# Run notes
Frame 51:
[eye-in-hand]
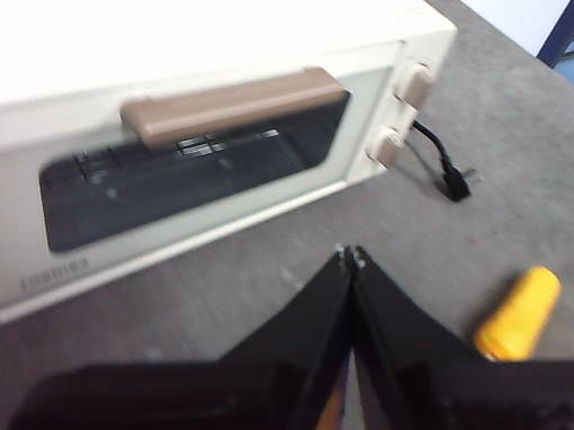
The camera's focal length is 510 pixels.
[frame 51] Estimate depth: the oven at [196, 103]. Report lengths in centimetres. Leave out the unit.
29.0

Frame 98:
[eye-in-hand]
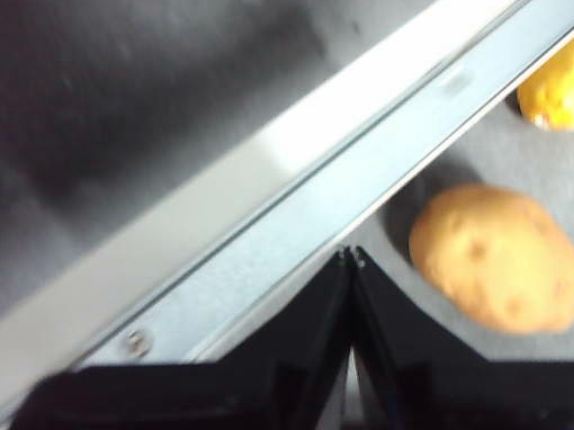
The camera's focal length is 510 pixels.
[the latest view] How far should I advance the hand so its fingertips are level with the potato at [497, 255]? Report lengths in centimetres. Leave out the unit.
9.4

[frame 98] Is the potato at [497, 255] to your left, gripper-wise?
no

